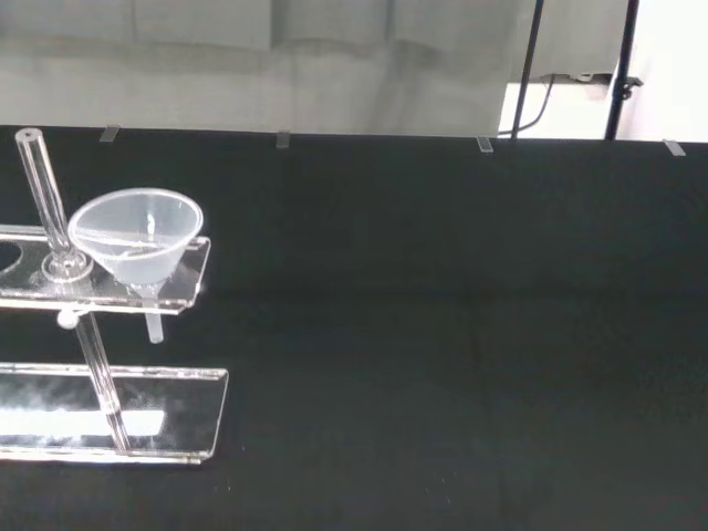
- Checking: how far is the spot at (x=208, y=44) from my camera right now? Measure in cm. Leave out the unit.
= 131.2
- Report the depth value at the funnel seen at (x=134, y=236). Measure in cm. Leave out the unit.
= 51.6
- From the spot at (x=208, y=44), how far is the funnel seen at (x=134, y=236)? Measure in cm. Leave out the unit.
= 90.1
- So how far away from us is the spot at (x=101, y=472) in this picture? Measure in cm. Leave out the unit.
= 57.3
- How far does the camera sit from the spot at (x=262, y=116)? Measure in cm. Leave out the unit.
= 146.4
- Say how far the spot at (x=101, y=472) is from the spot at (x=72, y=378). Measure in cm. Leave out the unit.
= 11.1
